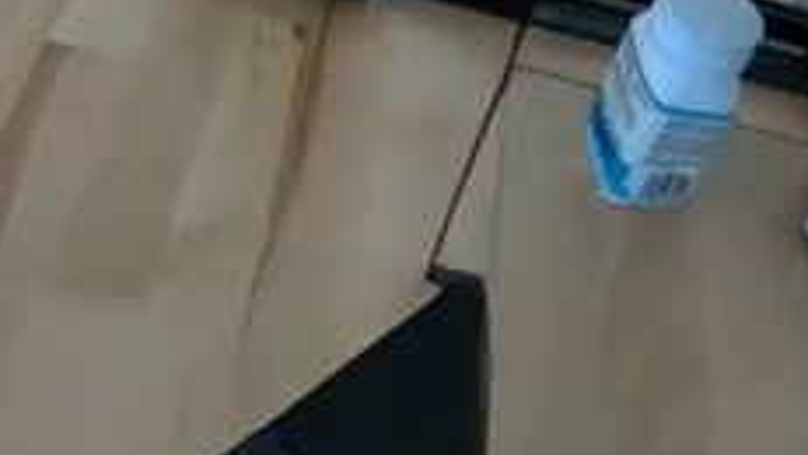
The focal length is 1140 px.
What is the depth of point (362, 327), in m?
0.553
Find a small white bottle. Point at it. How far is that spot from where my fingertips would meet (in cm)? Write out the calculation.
Where the fingertips would meet: pixel (672, 351), depth: about 11.0 cm
Small white bottle: pixel (666, 110), depth: about 41.4 cm
Ahead = object depth - fingertip depth = 41.4 - 11.0 = 30.4 cm
Right of the fingertips: about 2.6 cm
Down from the fingertips: about -3.5 cm
Total distance = sqrt(ahead^2 + right^2 + down^2) = sqrt(30.4^2 + 2.6^2 + (-3.5)^2) = 30.7 cm
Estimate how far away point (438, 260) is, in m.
0.595
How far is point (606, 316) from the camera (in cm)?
41.2
